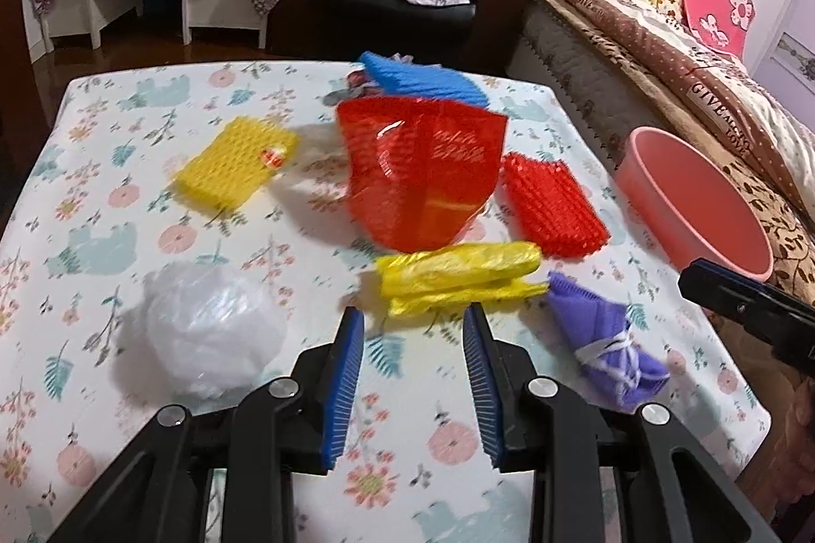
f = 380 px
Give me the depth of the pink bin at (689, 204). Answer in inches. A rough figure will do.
Depth: 16 in.

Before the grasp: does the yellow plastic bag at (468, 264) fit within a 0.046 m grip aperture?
yes

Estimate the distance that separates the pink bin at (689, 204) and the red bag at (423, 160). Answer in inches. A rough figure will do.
It comes to 17 in.

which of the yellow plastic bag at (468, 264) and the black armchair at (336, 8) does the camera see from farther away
I think the black armchair.

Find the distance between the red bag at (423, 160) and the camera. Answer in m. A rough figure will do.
The camera is 0.20 m from the red bag at (423, 160).

